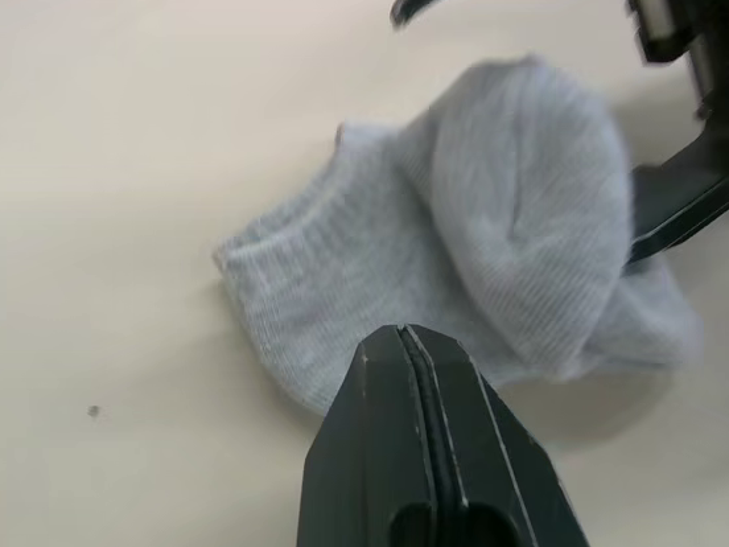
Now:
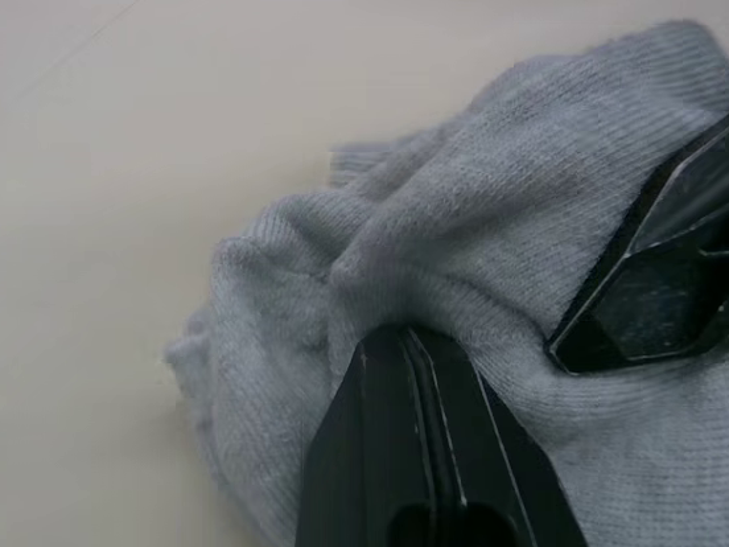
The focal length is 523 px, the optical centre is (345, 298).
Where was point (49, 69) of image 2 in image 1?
[86, 14]
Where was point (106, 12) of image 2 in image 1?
out of view
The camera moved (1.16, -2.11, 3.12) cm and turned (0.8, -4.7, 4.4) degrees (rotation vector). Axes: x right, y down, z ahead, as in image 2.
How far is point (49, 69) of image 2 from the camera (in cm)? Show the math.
In image 1: (86, 14)
Lens distortion: small
With the camera's turn undone = (86, 14) rotated by (-0.8, 4.7, -4.4) degrees = (120, 52)
Parallax in x = 120 − 49 = 71 px
Pixels from centre = 120 − 345 = -225 px
Depth = (focal length × move right − pixels from centre × move ahead) ÷ parallax = (523 × 1.16 − (-225) × 3.12) ÷ 71 = (606.68 − (-702)) ÷ 71 = 1308.68 ÷ 71 = 18.4 cm
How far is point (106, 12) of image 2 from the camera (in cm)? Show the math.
In image 1: out of view, so can't triangulate
Depth ≈ 19.6 cm
